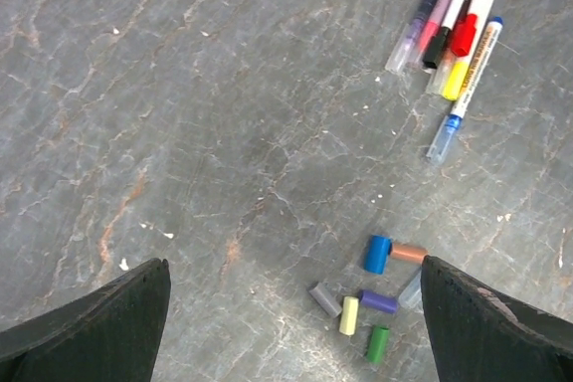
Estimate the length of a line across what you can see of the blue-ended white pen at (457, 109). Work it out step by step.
Actual size: about 13.2 cm
Endpoints: (432, 163), (500, 19)
Size in the image = sqrt((500 - 432)^2 + (163 - 19)^2) = 159 px
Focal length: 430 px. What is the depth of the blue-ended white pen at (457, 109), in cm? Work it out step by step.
Distance from the camera = focal length * actual size / size in the image = 430 * 13.2 / 159 = 35.7 cm
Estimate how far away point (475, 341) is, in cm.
10.2
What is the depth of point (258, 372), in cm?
37.0
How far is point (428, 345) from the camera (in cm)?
36.7
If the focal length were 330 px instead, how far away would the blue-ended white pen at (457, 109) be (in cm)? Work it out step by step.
Distance from the camera = focal length * actual size / size in the image = 330 * 13.2 / 159 = 27.4 cm
